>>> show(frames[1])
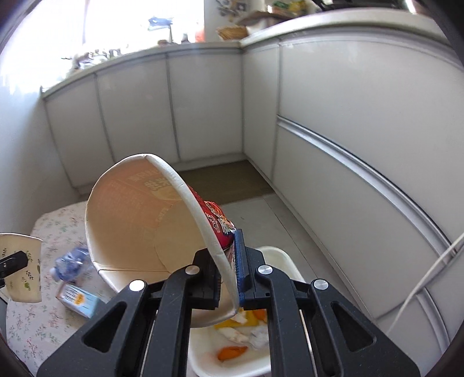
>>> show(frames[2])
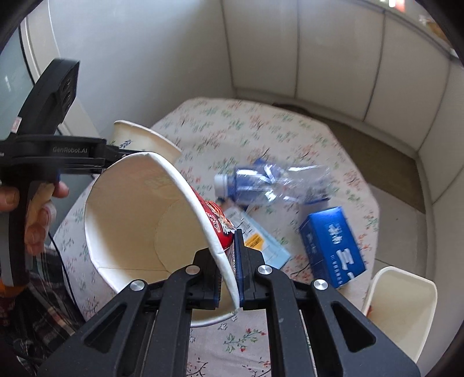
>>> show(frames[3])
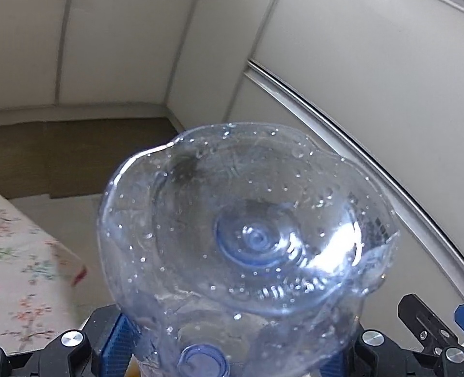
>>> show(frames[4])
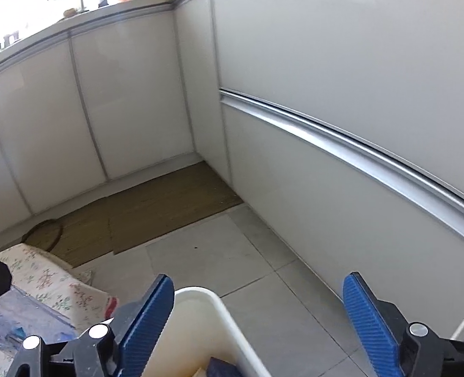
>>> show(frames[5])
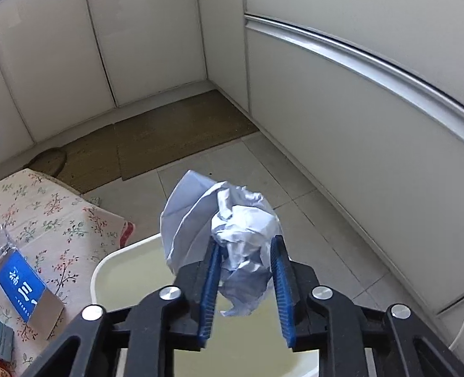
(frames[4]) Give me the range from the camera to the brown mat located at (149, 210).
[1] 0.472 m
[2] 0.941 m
2
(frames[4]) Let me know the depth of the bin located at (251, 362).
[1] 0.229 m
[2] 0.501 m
1
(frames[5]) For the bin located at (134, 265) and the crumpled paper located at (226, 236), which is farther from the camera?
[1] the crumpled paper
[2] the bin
2
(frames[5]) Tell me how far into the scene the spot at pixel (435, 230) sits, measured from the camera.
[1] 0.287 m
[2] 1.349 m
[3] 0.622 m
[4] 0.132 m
1
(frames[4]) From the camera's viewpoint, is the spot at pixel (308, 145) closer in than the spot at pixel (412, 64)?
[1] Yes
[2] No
2
